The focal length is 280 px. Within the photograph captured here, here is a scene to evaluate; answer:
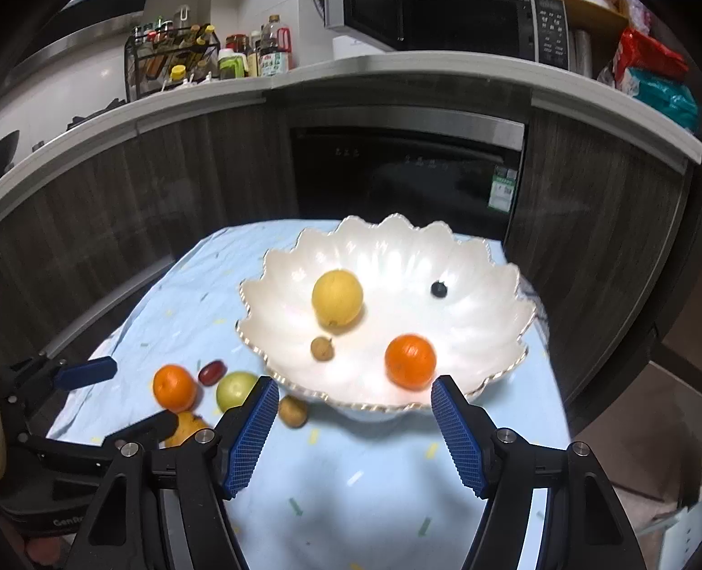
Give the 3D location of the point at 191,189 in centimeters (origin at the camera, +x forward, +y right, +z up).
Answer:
(56.3, -38.2, 23.6)

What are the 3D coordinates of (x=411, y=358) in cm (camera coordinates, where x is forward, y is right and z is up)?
(21.0, 4.8, -5.8)

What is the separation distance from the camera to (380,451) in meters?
0.188

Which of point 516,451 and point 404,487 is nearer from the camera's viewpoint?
point 516,451

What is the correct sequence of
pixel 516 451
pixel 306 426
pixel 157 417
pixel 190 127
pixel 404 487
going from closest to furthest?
pixel 516 451 < pixel 157 417 < pixel 404 487 < pixel 306 426 < pixel 190 127

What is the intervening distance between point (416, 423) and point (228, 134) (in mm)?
721

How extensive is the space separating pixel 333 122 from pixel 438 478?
680 mm

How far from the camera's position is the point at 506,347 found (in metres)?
0.207

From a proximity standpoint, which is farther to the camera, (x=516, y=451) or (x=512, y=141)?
(x=512, y=141)

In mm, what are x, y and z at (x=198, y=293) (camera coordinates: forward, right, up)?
(358, -219, -8)

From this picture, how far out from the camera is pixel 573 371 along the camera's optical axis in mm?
480

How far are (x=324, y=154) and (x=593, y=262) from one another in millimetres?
645

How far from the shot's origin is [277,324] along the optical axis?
0.889ft

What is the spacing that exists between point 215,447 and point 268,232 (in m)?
0.466

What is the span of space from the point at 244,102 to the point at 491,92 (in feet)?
1.881

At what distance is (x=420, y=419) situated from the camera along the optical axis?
0.207 m

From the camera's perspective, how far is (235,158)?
628 mm

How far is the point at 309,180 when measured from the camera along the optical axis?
73.4cm

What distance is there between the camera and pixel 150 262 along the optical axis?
1.772 feet

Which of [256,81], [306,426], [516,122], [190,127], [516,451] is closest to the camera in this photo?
[516,451]

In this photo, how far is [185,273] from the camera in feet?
1.301

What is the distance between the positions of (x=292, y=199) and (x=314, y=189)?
0.103 meters

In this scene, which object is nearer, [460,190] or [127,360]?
[127,360]
